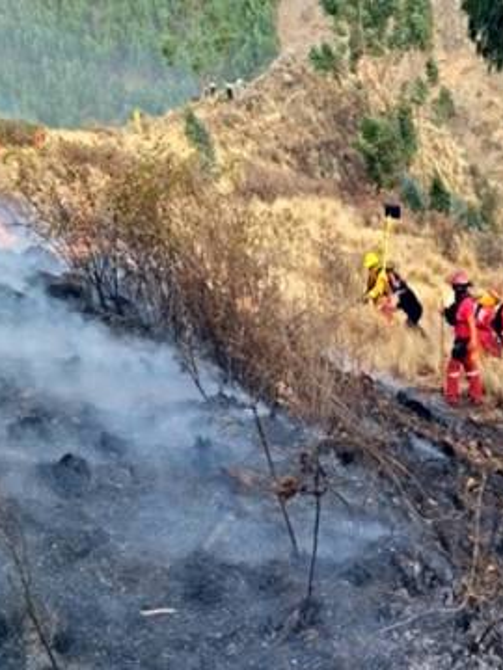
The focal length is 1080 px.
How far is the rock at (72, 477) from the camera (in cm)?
744.1
